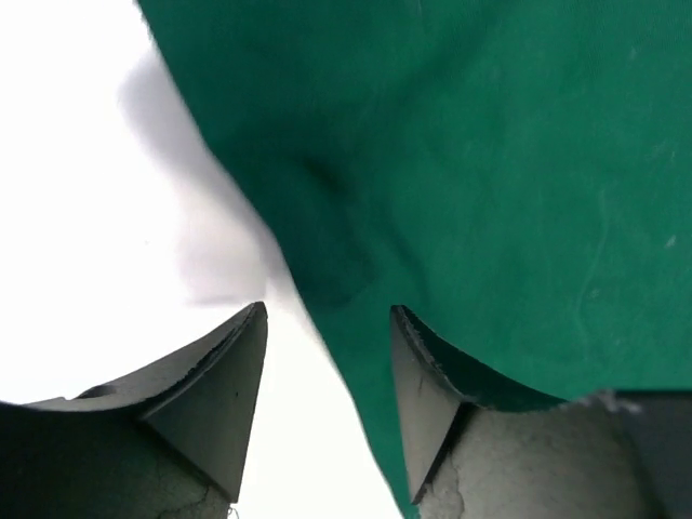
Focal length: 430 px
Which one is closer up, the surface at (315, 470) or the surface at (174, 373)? The surface at (174, 373).
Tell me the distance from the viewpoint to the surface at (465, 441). Roughly 56 mm.
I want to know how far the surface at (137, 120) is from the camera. Roughly 117 mm.
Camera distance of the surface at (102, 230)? Roughly 131 mm.
